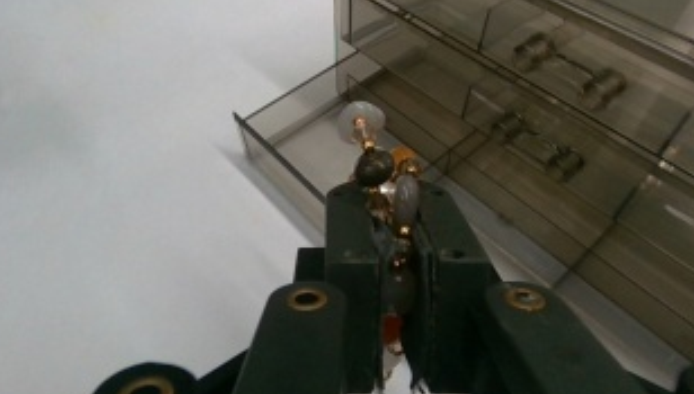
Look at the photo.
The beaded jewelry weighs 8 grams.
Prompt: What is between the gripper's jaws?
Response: A string of beads is between the gripper's jaws.

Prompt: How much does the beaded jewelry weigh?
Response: 8 grams

Prompt: closest to cam between the open drawer located at x=298, y=142 and the point at x=395, y=392?
Response: the point at x=395, y=392

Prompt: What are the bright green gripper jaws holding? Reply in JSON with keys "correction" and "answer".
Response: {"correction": "The gripper jaws are black, not bright green.", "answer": "a string of beads"}

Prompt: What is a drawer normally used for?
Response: Storing small items

Prompt: Which one is less deep in the scene, the point at x=122, y=235 or the point at x=170, y=21?
Response: Looks like the point at x=122, y=235.

